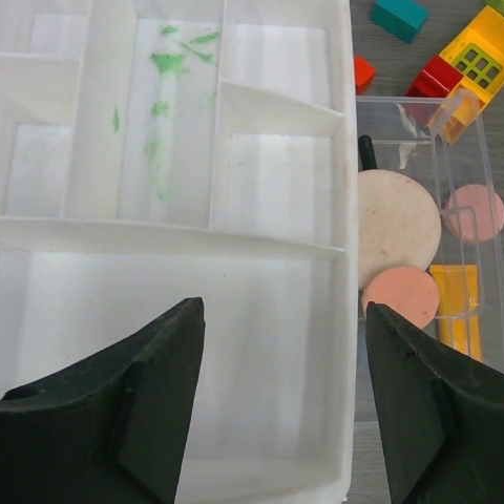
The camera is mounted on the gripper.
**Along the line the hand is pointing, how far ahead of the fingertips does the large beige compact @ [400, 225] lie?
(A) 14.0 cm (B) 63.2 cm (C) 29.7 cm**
A

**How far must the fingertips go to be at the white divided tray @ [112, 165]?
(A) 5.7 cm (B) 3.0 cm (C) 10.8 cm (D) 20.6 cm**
C

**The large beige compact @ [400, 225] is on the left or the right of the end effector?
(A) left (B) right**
B

